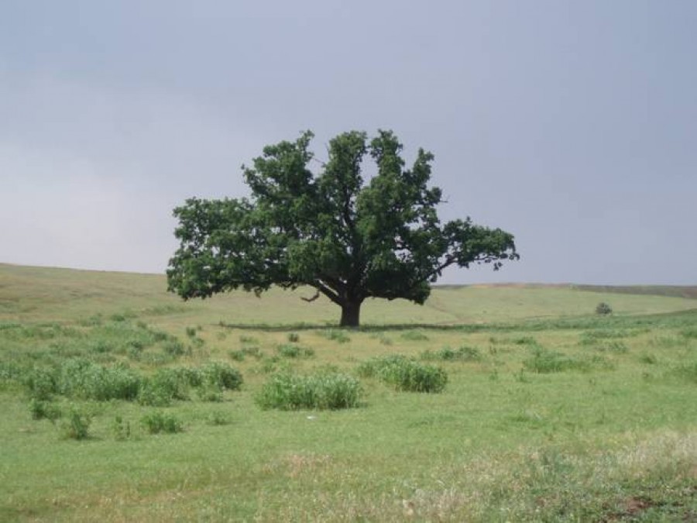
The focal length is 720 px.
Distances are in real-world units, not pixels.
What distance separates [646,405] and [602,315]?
50.2 meters

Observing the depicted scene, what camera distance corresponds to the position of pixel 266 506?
292 inches

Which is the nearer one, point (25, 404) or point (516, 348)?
point (25, 404)

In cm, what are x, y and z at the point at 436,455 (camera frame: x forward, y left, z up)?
(977, -118, -262)

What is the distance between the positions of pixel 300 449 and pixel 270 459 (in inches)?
38.0

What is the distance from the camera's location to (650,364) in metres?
23.2

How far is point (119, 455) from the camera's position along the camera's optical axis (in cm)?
1017

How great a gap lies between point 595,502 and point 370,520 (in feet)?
7.58

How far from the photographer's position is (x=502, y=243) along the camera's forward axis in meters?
45.6

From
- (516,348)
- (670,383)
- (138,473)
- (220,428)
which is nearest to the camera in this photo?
(138,473)

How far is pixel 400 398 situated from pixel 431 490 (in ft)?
28.3

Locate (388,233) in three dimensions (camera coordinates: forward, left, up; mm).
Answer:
(44250, -2436, 1703)

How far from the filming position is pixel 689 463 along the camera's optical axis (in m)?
8.35

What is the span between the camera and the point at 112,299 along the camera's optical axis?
64938mm

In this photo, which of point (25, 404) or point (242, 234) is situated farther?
point (242, 234)

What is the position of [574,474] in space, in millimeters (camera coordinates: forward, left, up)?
(7945, -2476, -2336)

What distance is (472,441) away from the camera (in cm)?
1080

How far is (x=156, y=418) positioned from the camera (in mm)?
12266

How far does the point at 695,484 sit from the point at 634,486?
27.1 inches

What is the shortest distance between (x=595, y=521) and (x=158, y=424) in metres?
7.73

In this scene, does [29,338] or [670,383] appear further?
[29,338]

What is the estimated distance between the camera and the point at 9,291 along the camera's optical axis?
59.4m

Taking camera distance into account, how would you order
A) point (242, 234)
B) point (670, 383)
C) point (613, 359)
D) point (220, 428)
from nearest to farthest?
point (220, 428) < point (670, 383) < point (613, 359) < point (242, 234)
